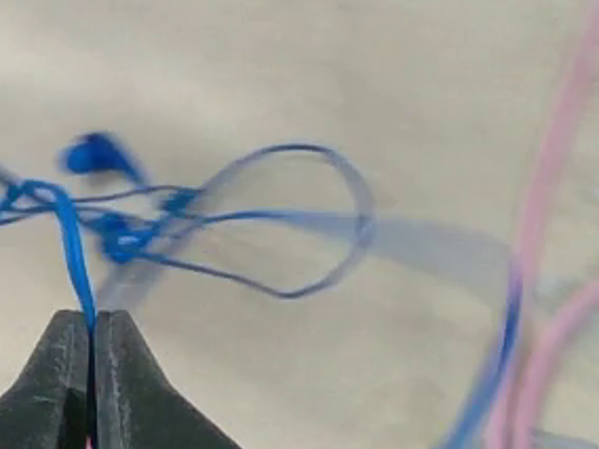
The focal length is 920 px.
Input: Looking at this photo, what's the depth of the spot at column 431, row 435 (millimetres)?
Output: 328 mm
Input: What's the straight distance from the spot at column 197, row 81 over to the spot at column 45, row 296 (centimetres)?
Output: 10.4 cm
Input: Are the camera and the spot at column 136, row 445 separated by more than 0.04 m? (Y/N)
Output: Y
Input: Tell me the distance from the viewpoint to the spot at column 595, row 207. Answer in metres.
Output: 0.332 m
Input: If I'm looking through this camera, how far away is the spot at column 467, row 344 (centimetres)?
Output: 33.1 cm
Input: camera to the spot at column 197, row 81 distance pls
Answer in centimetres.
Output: 35.8 cm
